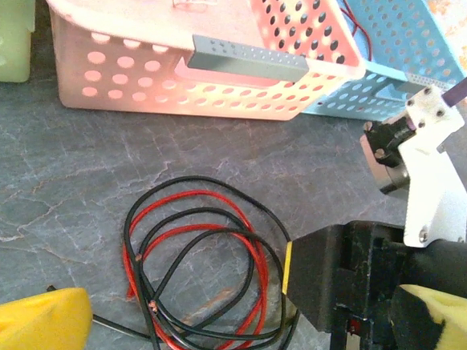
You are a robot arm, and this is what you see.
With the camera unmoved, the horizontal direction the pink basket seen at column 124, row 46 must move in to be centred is right.
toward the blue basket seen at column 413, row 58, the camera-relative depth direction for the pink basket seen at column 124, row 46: farther
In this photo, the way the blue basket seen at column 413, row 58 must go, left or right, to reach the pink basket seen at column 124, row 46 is left.
